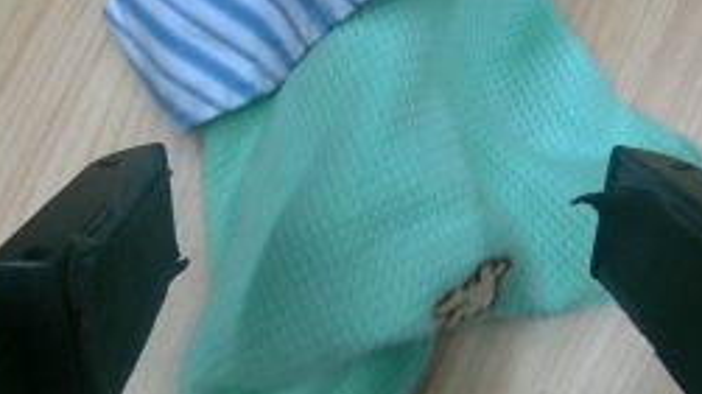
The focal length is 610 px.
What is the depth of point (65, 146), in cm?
17.6
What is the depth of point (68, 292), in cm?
6.9
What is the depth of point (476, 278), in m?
0.13
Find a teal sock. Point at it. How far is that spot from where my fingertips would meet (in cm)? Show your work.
Where the fingertips would meet: pixel (395, 203), depth ≈ 11.2 cm
Teal sock: pixel (395, 174), depth ≈ 12.4 cm
Forward = object depth - fingertip depth = 12.4 - 11.2 = 1.2 cm
Right of the fingertips ≈ 0.1 cm
Down from the fingertips ≈ -0.6 cm
Straight-line distance = √(forward² + right² + down²) = √(1.2² + 0.1² + (-0.6)²) = 1.3 cm
